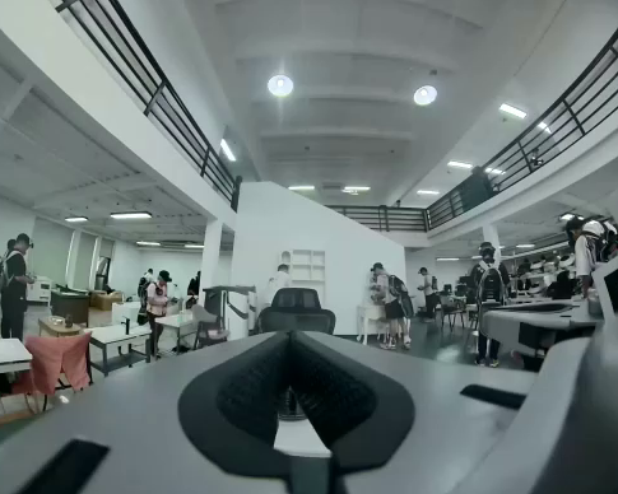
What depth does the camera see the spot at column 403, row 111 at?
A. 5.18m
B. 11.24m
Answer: A
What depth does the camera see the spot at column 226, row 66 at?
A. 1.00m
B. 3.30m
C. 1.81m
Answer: B
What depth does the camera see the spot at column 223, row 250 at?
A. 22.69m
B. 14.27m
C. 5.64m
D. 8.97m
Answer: C
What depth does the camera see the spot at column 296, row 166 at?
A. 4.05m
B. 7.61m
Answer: B
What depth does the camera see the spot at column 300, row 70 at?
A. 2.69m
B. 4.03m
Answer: B
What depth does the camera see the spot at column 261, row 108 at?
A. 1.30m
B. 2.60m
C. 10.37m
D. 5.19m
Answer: D
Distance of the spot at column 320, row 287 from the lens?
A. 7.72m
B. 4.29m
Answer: B
